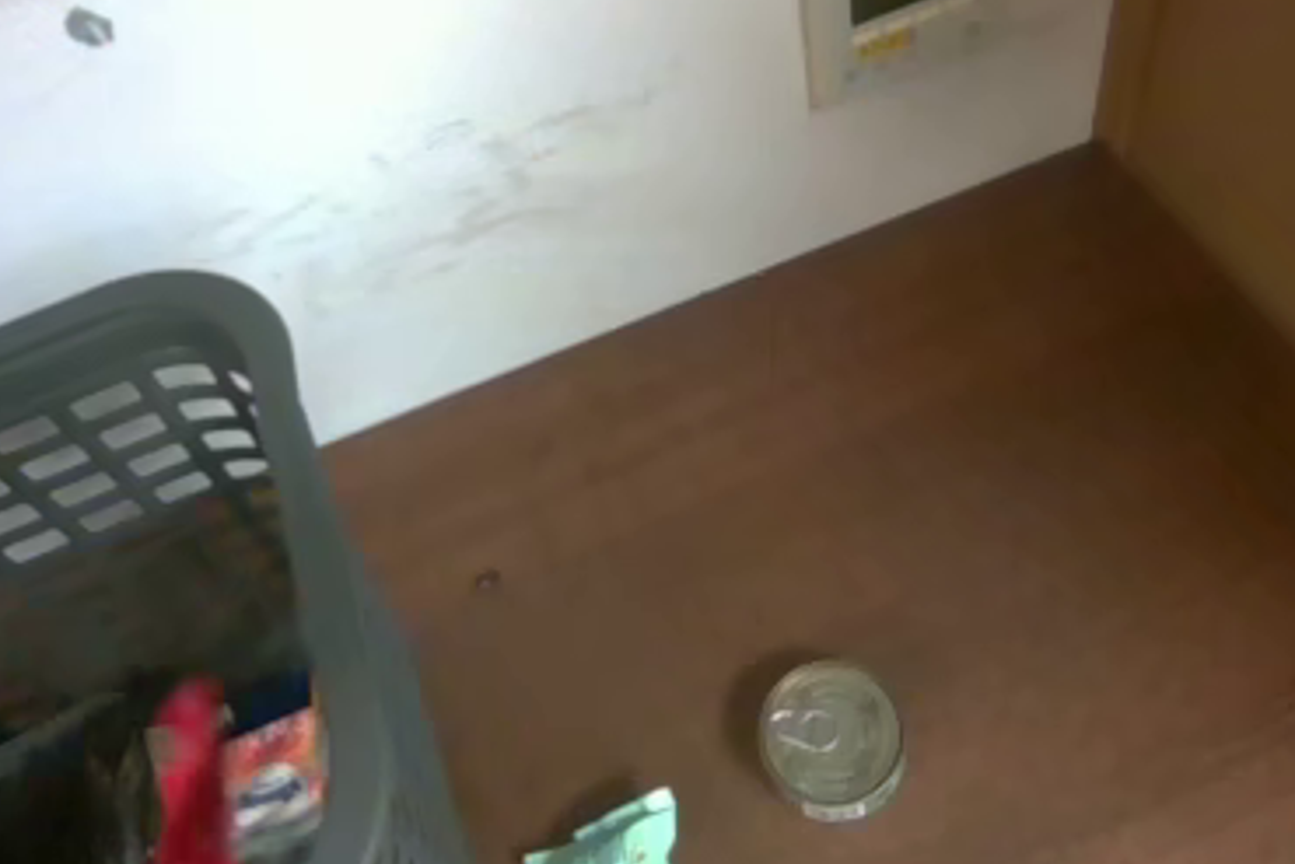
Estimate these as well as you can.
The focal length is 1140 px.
camera to the basket located at <43, 512> distance pls
A) 53 centimetres
B) 82 centimetres
A
I'd like the distance from the camera to the small round tin can located at <831, 711>.
A) 59 centimetres
B) 39 centimetres
A
Measure the width of the small round tin can located at <831, 711> from the image.
A) 3 centimetres
B) 7 centimetres
C) 2 centimetres
D) 1 centimetre
B
